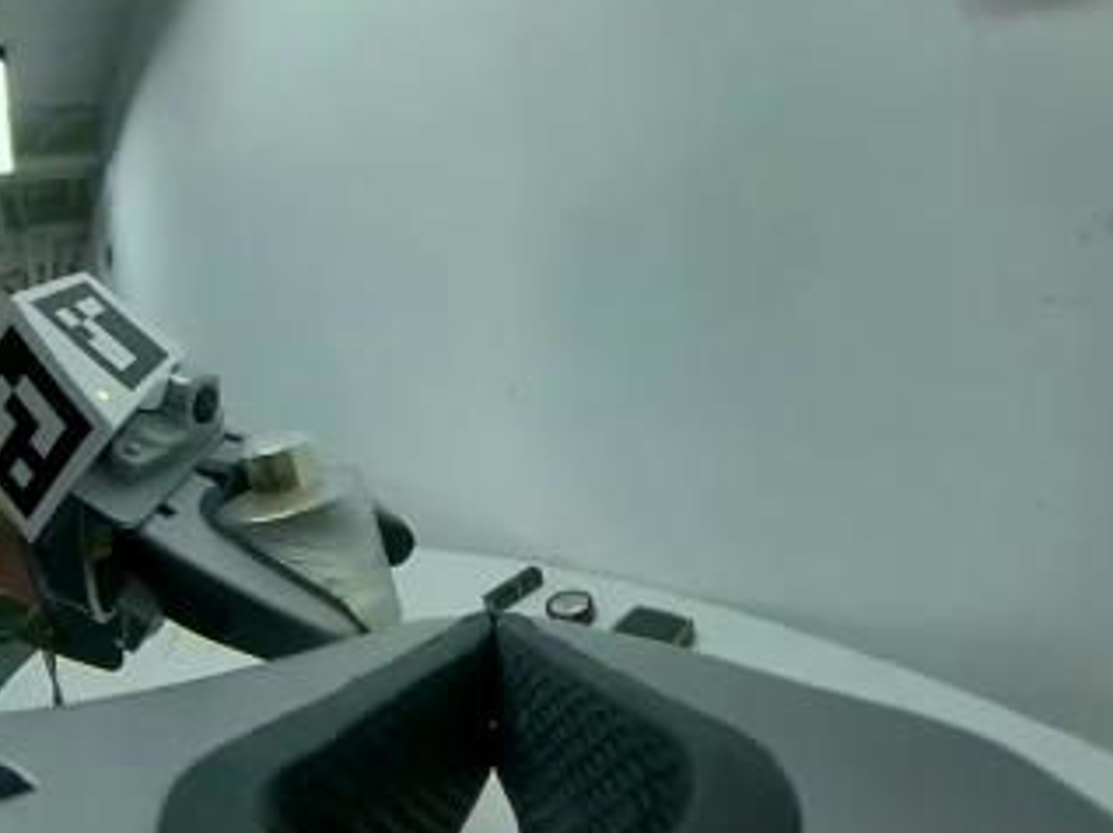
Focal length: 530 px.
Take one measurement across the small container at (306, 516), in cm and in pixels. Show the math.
Physical span ≈ 7.8 cm
Edges: (241, 464), (390, 568)
Span in pixels = √((390 − 241)² + (568 − 464)²) = 182 px
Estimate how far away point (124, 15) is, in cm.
168.6
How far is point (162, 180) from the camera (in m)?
1.573
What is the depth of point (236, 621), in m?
0.168
